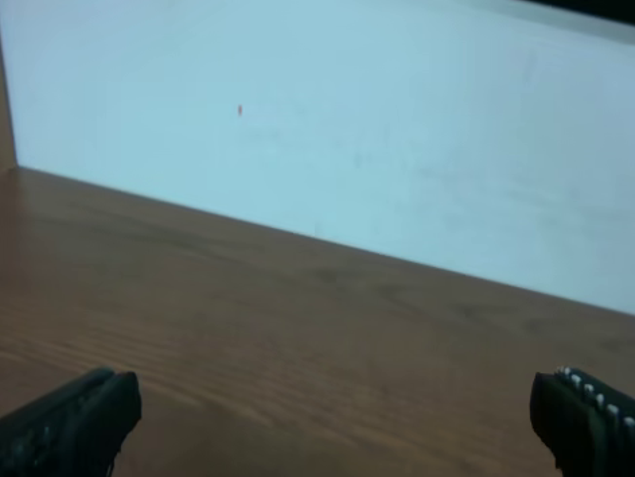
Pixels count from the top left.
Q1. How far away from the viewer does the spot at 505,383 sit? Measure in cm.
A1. 47.3

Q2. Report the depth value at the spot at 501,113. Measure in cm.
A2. 56.8

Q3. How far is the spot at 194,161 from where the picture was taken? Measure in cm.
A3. 67.0

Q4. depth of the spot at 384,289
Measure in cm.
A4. 59.4

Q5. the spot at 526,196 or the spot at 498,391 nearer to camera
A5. spot at 498,391

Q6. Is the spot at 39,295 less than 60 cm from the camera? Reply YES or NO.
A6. YES

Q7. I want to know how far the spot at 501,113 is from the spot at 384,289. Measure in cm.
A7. 28.1

